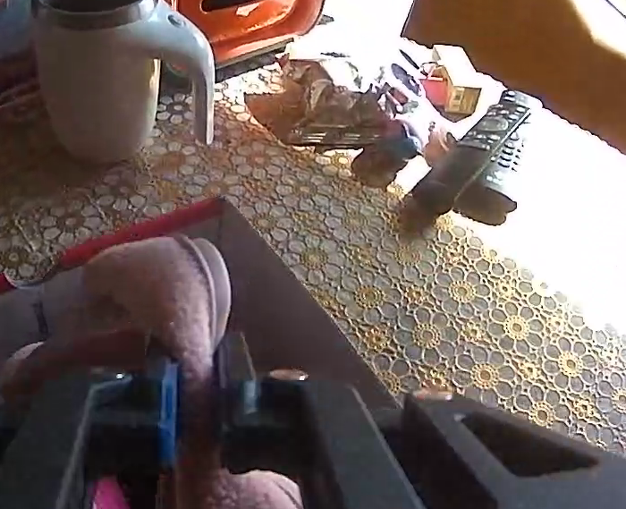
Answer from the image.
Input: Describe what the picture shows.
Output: A dark gripper holds a soft pink item over an open box on a table with a flower-patterned covering, with a pale mug, a crumpled wrapper and a black remote control nearby in bright sunlight.
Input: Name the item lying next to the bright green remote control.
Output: The remote is black, not green.
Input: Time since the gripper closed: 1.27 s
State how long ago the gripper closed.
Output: The gripper closed 1.27 s ago.
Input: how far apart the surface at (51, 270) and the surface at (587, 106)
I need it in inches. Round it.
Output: approx. 32 inches
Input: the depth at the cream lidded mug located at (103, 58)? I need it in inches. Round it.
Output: approx. 15 inches
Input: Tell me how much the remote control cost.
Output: The photo can't show what the remote control cost.
